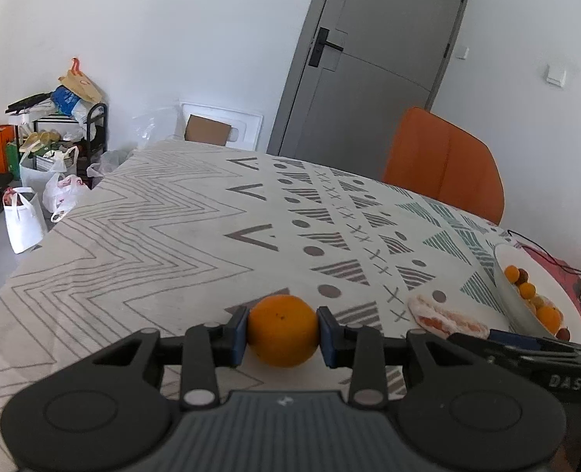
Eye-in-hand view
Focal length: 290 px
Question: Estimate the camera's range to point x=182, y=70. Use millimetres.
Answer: 1279 mm

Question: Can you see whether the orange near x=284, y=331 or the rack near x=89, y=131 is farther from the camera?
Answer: The rack

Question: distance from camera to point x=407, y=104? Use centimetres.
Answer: 149.3 cm

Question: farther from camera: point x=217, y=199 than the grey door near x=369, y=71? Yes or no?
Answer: No

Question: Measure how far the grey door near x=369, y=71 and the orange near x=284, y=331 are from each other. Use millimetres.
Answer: 1635 mm

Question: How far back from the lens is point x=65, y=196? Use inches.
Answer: 39.1 in

